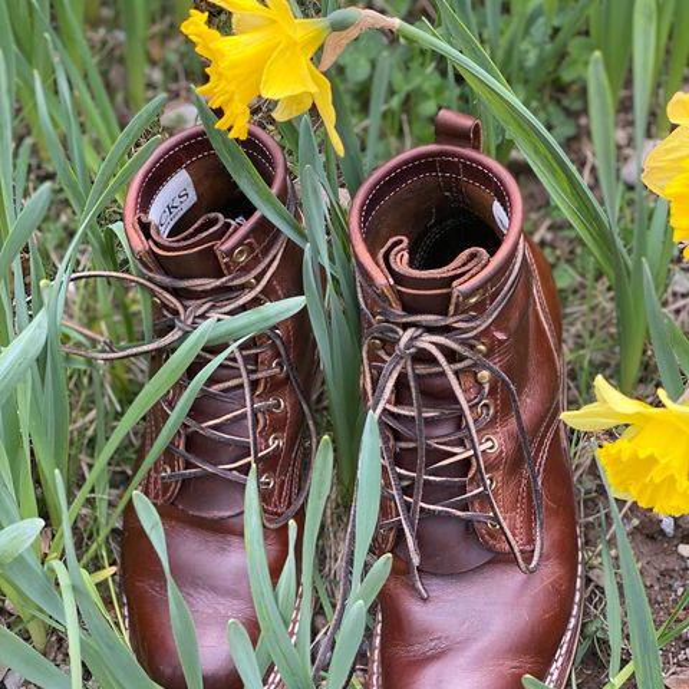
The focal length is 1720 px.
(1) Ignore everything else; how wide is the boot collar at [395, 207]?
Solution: About 9.5 centimeters.
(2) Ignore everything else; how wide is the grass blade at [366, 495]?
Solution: About 1.0 centimeters.
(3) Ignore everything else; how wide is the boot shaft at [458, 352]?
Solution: About 10.2 centimeters.
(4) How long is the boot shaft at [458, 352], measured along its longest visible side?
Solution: About 24.1 centimeters.
